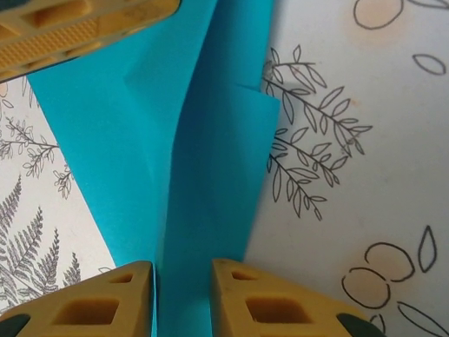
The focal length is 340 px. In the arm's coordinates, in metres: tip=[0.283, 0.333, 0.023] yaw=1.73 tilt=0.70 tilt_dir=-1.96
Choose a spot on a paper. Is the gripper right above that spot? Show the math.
Paper: at (206, 161)
Going straight down, the gripper lands at: (184, 274)
Gap right in the picture ≈ 0.006 m
Gap up in the picture ≈ 0.032 m
Picture right, in the arm's axes = (cos(yaw), sin(yaw)) = (cos(1.73), sin(1.73)) = (-0.159, 0.987)
Picture up, in the arm's axes = (-sin(yaw), cos(yaw)) = (-0.987, -0.159)
Move = gap right × picture right + gap up × picture up = 0.006 × (-0.159, 0.987) + 0.032 × (-0.987, -0.159) = (-0.033, 0.001) m
Target = tip + move = (0.283, 0.333) + (-0.033, 0.001) = (0.250, 0.334) m
Length of the move = √((-0.033)² + 0.001²) = 0.033 m
Lined up (within 0.02 m)? 0.033 ≥ 0.02, so no
